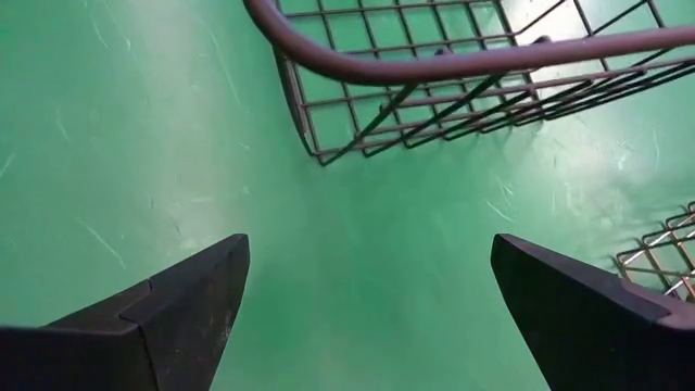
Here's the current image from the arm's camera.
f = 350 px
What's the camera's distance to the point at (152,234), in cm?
16.4 centimetres.
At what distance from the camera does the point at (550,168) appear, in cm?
22.6 centimetres.
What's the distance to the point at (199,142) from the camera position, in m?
0.179 metres.
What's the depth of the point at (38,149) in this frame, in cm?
16.1 centimetres.
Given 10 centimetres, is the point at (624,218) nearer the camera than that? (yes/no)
No.
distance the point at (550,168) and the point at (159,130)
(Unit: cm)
23.2 centimetres.
